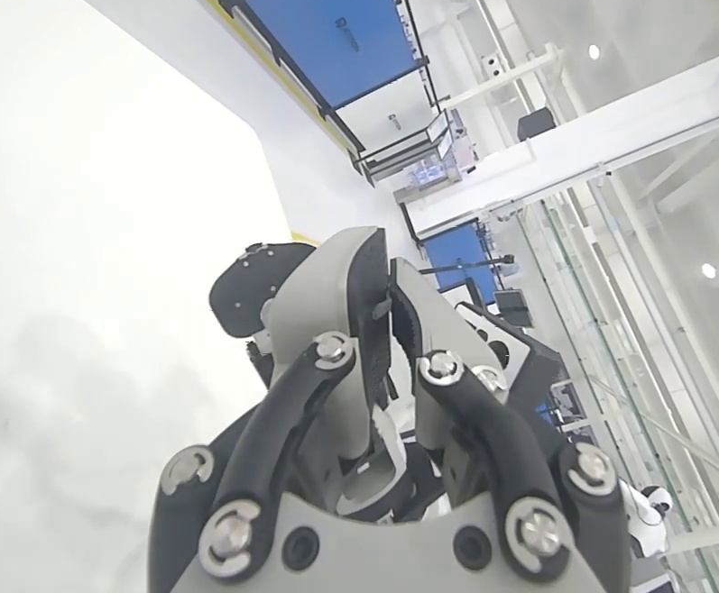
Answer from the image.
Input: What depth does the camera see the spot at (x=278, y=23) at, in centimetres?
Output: about 231.6 centimetres
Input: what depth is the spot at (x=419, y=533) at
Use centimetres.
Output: about 6.6 centimetres
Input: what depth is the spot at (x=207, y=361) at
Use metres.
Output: about 0.410 metres
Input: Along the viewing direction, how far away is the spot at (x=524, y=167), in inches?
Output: about 109.5 inches
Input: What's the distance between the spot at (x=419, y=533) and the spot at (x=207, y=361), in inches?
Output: about 14.9 inches
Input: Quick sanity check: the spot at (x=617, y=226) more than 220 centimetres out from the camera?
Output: yes
